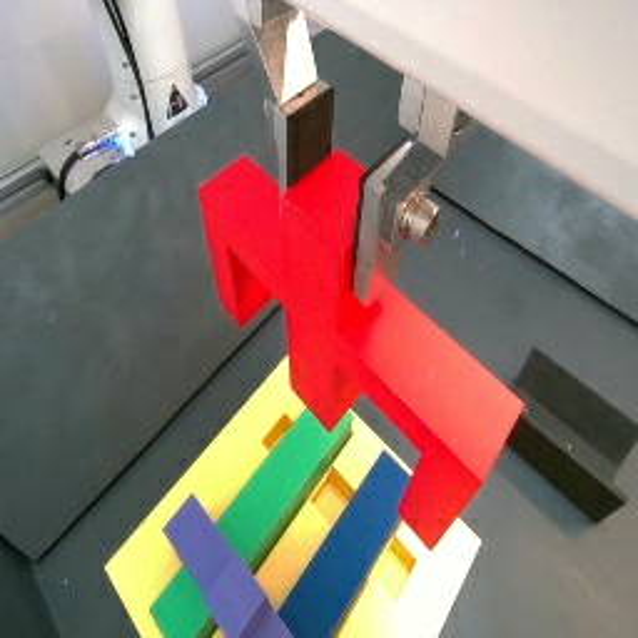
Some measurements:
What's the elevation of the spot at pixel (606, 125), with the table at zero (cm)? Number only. 37.6
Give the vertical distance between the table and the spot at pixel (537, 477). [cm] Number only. 0.0
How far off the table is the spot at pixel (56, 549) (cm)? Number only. 0.0
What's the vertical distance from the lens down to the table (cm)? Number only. 40.8
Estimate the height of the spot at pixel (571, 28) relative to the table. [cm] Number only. 38.4
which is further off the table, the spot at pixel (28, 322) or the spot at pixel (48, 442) spot at pixel (28, 322)
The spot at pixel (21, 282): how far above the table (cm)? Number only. 13.6
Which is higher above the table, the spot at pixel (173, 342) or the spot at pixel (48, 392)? spot at pixel (48, 392)
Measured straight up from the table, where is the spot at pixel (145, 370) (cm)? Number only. 4.5
